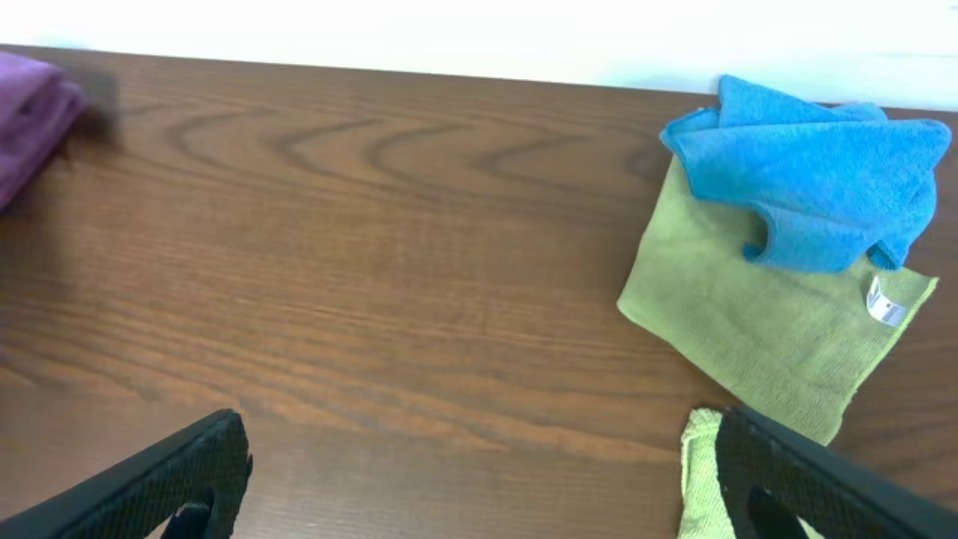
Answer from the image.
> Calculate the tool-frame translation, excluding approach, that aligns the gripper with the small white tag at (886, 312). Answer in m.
right 0.316 m, down 0.115 m
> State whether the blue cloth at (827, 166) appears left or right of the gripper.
right
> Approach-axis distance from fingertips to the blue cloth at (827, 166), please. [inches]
approximately 12.4 in
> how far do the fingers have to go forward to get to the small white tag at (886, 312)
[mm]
approximately 254 mm
